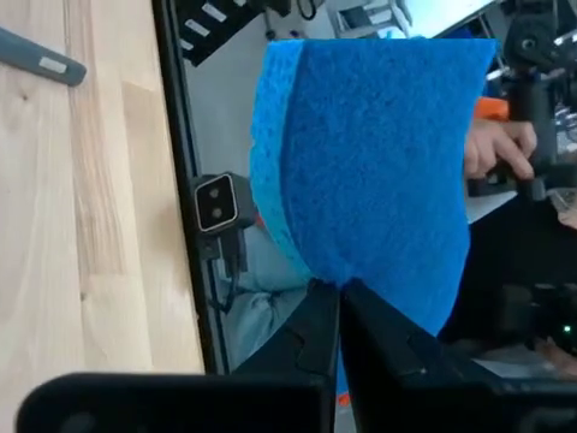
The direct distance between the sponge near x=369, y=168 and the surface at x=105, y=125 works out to 292 millimeters.
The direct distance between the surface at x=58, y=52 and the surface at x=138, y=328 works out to 232 millimeters.
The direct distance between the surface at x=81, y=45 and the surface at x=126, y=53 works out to 48 millimeters.
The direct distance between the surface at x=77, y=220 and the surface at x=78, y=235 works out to 11 millimeters.
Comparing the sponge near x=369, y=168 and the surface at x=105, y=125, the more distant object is the surface at x=105, y=125.
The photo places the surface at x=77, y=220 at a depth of 281 millimeters.
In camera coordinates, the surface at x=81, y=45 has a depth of 338 millimeters.
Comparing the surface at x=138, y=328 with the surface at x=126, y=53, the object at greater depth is the surface at x=126, y=53.
